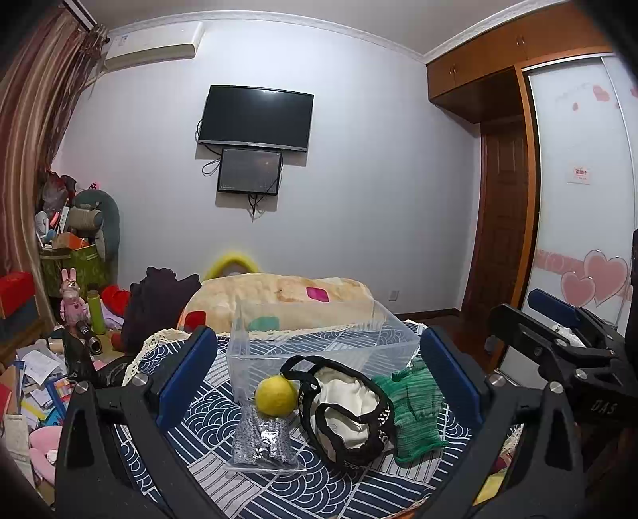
What distance is the spot at pixel column 263, row 251 from the camera at? Report lengths in centimeters. 164 cm
Less than 75 cm between the lens and the spot at pixel column 316, row 235? True or false? false
Say whether the spot at pixel column 483, row 345 sits closer to the lens than the spot at pixel column 375, row 331 does. True or false? false
Depth of the spot at pixel column 354, row 321 from the viewer? Report lengths in centimeters. 46 cm
how far is the spot at pixel column 141, row 231 from the spot at pixel column 483, row 345 in real life
Report lengths in centimeters. 275 cm
Depth reading at the spot at pixel column 141, row 231? Report lengths in centimeters. 137 cm
Would the spot at pixel column 251, row 174 be more than 200 cm from the camera in this shot? True or false? false
how far between the spot at pixel column 354, row 321 and the spot at pixel column 251, row 174
Report lengths in centimeters. 128 cm
